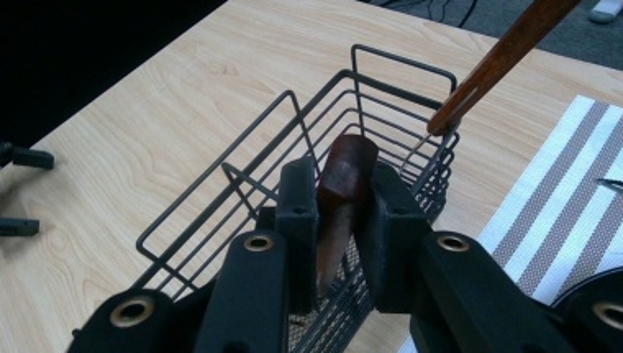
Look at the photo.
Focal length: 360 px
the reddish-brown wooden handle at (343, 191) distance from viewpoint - 9 centimeters
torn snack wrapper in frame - no
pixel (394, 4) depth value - 153 centimeters
